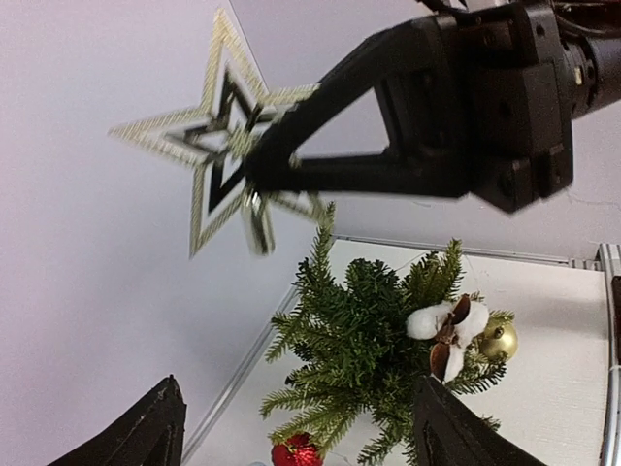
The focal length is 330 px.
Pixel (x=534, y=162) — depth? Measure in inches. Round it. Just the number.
3
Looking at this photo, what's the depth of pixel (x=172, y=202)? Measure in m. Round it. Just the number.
0.56
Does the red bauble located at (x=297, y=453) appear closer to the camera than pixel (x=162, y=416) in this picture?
No.
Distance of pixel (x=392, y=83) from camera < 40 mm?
No.
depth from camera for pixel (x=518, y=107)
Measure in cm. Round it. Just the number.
8
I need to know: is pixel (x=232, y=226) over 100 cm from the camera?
No.
